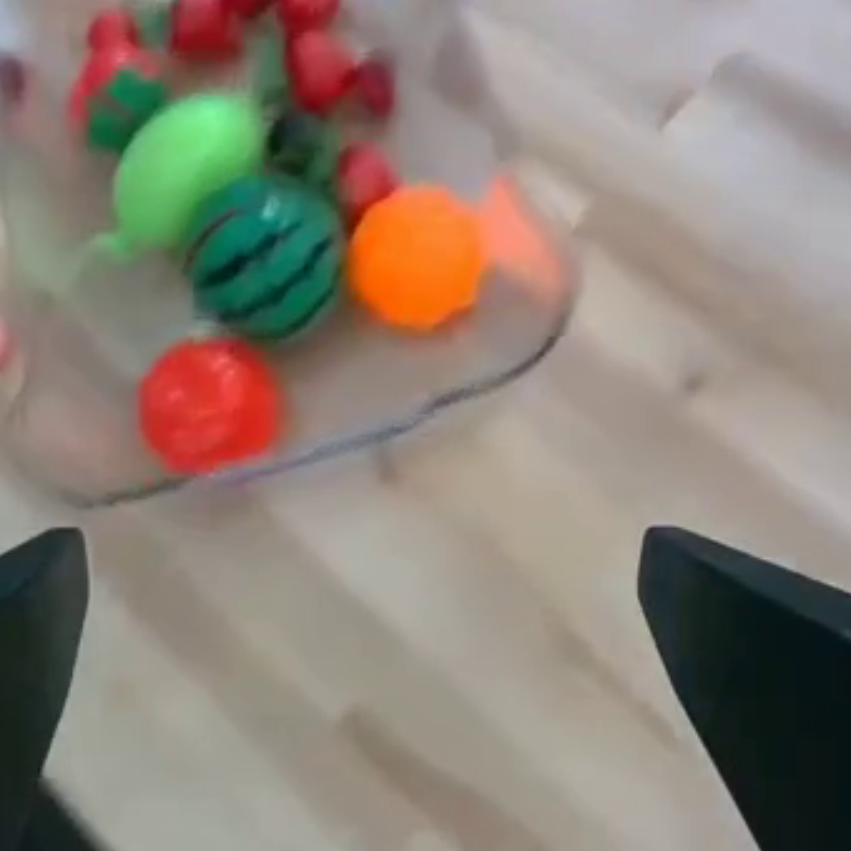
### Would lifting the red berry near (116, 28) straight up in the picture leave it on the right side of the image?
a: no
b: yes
a

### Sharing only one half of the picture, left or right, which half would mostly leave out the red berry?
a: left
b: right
b

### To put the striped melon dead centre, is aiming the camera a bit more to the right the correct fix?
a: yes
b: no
b

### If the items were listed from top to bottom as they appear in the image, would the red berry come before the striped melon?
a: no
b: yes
b

